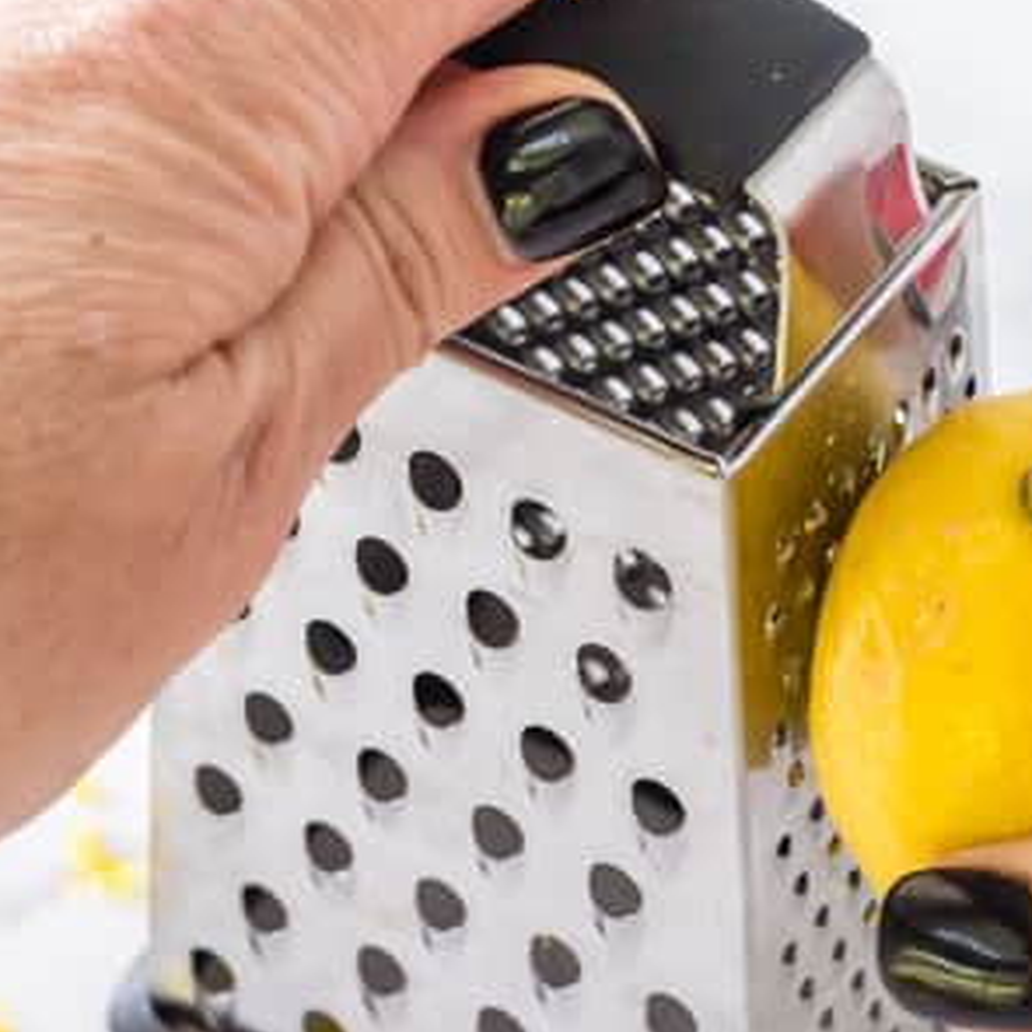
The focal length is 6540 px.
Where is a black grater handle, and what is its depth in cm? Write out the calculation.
Pixel: (687, 50)
Opposite edges: (526, 5), (830, 89)
Span in pixels = √((830 − 526)² + (89 − 5)²) = 315 px
True span ≈ 3.3 cm
Depth = focal length × true span / span in pixels = 6540 × 3.3 / 315 = 68.5 cm
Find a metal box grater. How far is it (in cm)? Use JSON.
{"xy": [599, 722], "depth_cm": 71.2}
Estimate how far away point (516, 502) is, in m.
0.699
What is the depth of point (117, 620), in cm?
66.7
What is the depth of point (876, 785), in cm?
68.3
